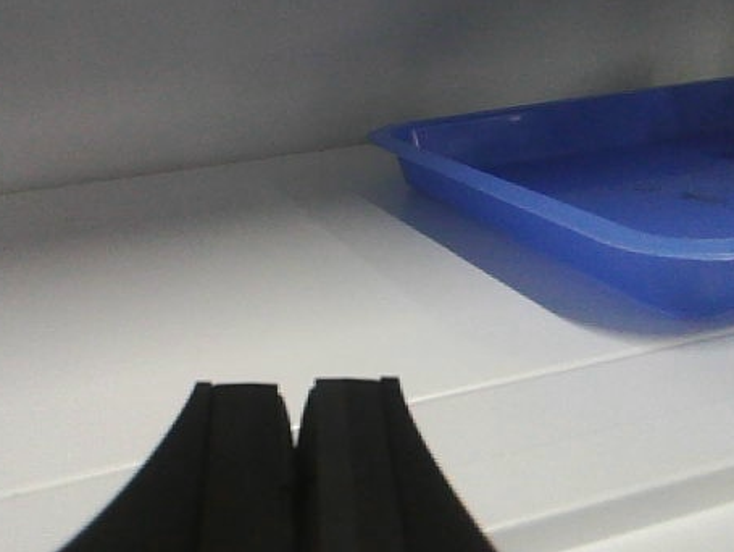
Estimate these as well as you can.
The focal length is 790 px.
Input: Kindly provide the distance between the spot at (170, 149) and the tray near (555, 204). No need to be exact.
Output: That's roughly 32 centimetres.
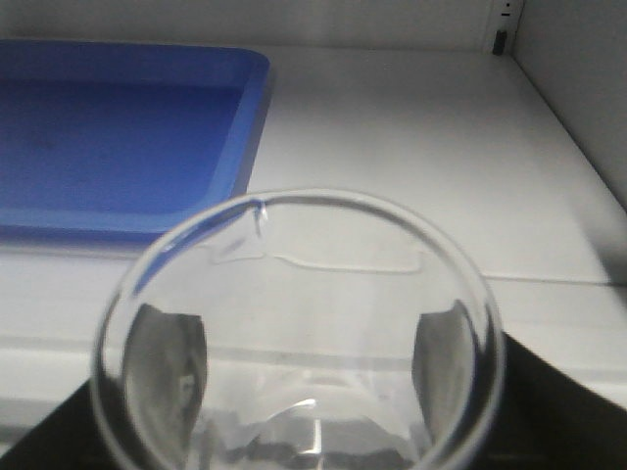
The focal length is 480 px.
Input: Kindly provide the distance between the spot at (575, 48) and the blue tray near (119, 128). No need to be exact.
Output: That's roughly 38 centimetres.
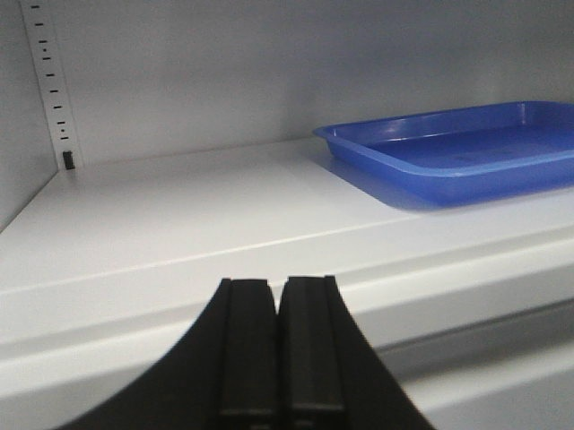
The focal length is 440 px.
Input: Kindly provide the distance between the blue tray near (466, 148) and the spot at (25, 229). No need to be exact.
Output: That's roughly 45 centimetres.
